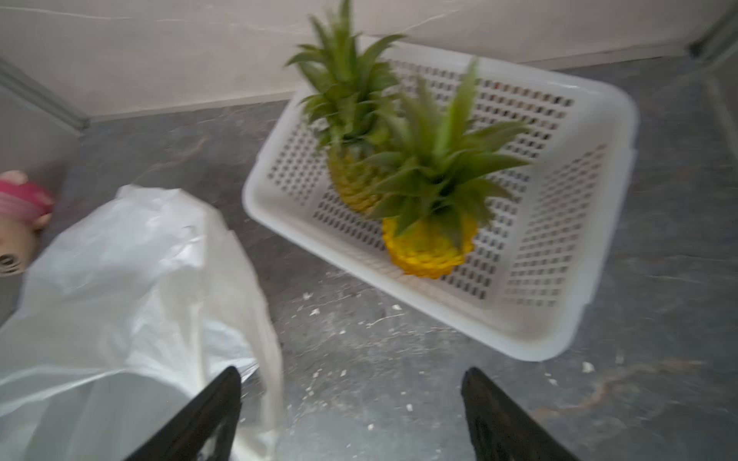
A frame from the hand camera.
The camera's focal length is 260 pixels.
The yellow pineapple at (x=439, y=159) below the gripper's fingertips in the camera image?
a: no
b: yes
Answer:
a
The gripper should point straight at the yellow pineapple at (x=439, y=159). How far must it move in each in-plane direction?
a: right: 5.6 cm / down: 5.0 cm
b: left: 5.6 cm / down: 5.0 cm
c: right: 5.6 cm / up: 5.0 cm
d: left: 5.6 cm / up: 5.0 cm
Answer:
c
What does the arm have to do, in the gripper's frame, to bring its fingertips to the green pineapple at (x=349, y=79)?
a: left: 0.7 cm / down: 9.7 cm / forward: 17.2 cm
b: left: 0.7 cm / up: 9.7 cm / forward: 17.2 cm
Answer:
b
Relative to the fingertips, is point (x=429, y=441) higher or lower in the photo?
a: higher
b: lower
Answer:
b
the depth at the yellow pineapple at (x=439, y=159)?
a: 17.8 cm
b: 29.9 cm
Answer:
a
